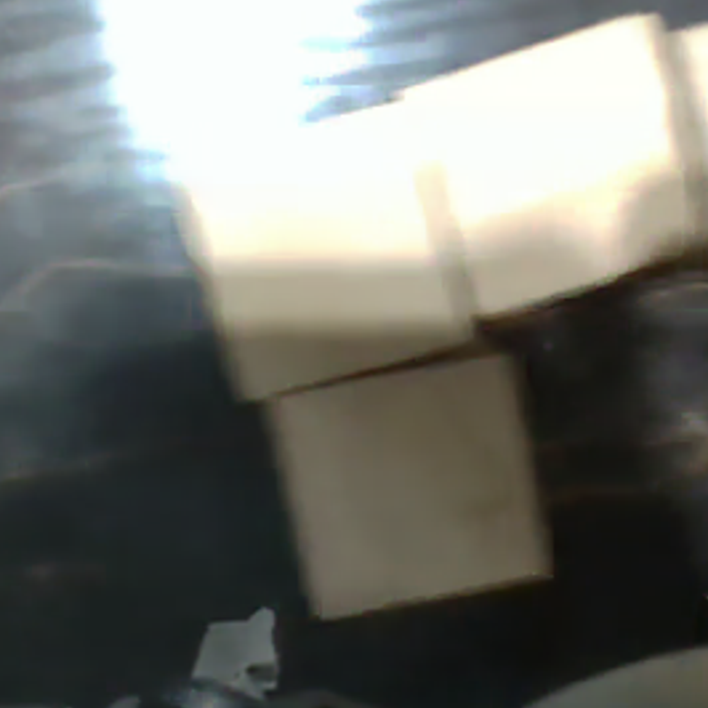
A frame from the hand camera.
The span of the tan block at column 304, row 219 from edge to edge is 4.5 centimetres.
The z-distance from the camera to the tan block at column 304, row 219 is 23.7 centimetres.
